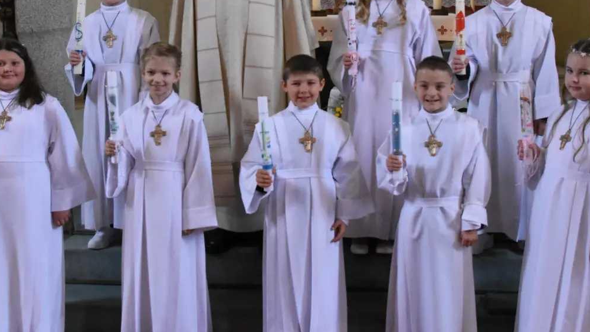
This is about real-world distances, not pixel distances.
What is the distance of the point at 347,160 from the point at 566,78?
98cm

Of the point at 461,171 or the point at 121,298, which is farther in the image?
the point at 121,298

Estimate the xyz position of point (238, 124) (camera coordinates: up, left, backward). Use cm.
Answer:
(21, 28, -430)

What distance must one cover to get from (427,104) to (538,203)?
62 cm

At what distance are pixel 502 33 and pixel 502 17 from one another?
88mm

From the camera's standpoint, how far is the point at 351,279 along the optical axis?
434 centimetres

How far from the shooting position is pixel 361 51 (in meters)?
4.23

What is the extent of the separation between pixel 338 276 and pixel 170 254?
75cm

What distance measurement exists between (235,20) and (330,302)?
148 centimetres

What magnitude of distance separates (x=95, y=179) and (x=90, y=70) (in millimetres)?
583

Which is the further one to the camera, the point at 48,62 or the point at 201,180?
the point at 48,62

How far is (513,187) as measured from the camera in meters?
4.25

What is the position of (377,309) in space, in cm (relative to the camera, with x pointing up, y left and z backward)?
(-68, -39, -415)

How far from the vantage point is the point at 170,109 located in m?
3.81

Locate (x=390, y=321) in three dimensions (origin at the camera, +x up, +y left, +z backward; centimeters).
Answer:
(-67, -41, -379)

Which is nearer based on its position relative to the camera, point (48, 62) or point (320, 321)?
point (320, 321)

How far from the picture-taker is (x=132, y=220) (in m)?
3.83

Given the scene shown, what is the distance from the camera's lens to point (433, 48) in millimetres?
4248

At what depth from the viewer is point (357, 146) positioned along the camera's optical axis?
14.0 ft

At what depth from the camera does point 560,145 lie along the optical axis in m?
3.57

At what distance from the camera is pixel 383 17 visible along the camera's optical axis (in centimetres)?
421
